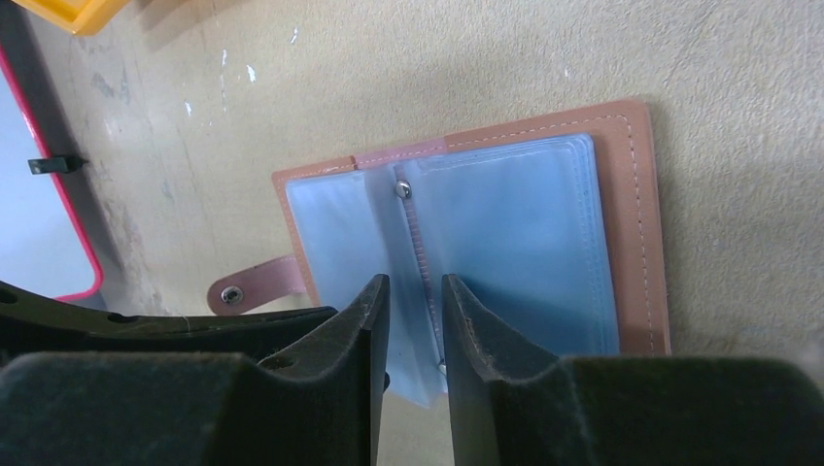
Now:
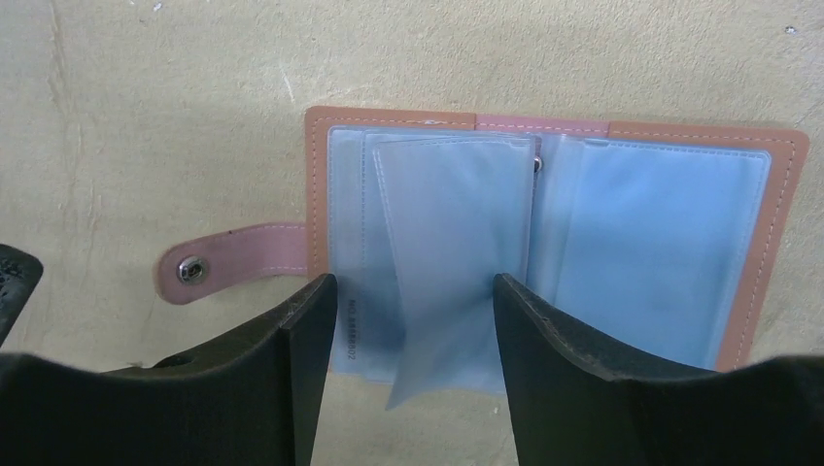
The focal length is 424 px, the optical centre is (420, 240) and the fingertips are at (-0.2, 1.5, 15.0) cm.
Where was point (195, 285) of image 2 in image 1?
[237, 305]
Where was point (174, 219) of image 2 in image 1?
[252, 256]
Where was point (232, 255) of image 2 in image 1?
[260, 283]
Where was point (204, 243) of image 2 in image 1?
[238, 276]
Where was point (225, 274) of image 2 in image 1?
[257, 295]
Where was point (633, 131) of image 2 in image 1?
[465, 141]
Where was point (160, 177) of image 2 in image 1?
[240, 229]
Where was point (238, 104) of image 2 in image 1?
[254, 174]
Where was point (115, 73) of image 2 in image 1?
[208, 168]
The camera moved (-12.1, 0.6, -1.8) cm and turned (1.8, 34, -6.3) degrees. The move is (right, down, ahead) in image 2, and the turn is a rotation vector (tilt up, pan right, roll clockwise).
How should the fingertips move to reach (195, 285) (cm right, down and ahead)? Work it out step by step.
Same point in image 1: (237, 305)
Lens distortion: small
Corrected for the turn = (237, 305) rotated by (-1.8, -34, 6.3) degrees = (-260, 314)
Parallax in x = -260 − 195 = -455 px
Pixels from centre = -260 − 420 = -680 px
Depth = (focal length × move right − pixels from centre × move ahead) / parallax = (424 × (-12.1) − (-680) × (-1.8)) / (-455) = (-5130.4 − 1224) / (-455) = -6354.4 / (-455) = 14.0 cm
Right of the camera = (x − centre x) × depth / focal length = (195 − 420) × 14.0 / 424 = -7.4 cm
Down from the camera = (y − centre y) × depth / focal length = (285 − 240) × 14.0 / 424 = 1.5 cm
Offset = (right, down, depth) − fingertips = (-7.4, 1.5, 14.0) − (-0.2, 1.5, 15.0) = (-7.2, 0.0, -1.0) cm
Between the fingers? no
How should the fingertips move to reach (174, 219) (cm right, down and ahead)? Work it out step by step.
Same point in image 1: (252, 256)
Lens distortion: small
Corrected for the turn = (252, 256) rotated by (-1.8, -34, 6.3) degrees = (-202, 234)
Parallax in x = -202 − 174 = -376 px
Pixels from centre = -202 − 420 = -622 px
Depth = (focal length × move right − pixels from centre × move ahead) / parallax = (424 × (-12.1) − (-622) × (-1.8)) / (-376) = (-5130.4 − 1119.6) / (-376) = -6250 / (-376) = 16.6 cm
Right of the camera = (x − centre x) × depth / focal length = (174 − 420) × 16.6 / 424 = -9.6 cm
Down from the camera = (y − centre y) × depth / focal length = (219 − 240) × 16.6 / 424 = -0.8 cm
Offset = (right, down, depth) − fingertips = (-9.6, -0.8, 16.6) − (-0.2, 1.5, 15.0) = (-9.4, -2.3, 1.6) cm
Between the fingers? no
